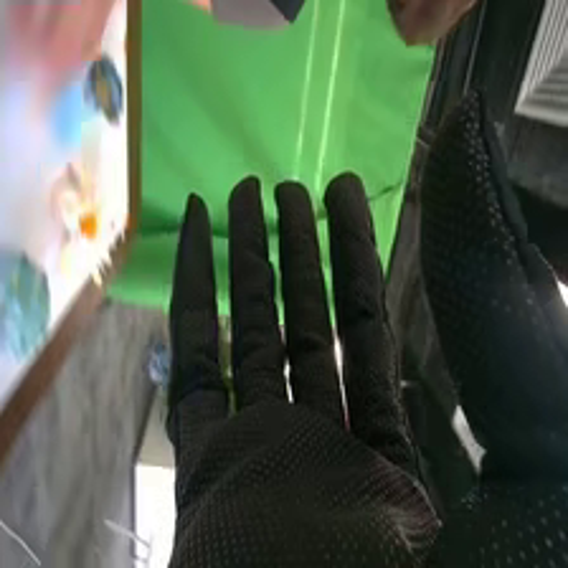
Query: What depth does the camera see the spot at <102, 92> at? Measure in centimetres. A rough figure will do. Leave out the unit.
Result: 30
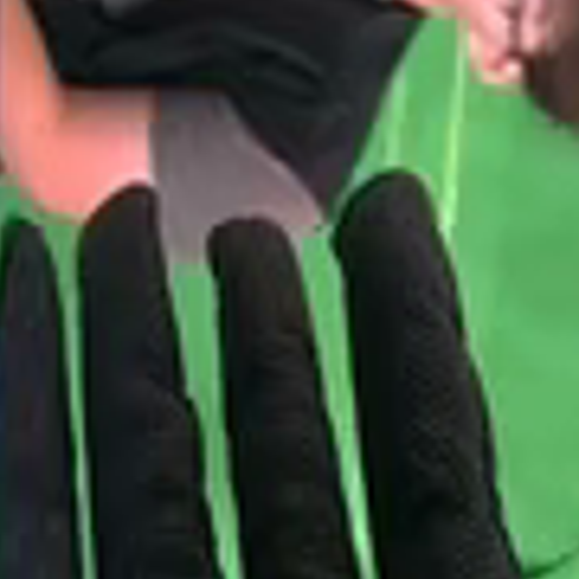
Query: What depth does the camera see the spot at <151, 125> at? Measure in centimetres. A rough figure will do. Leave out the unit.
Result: 79
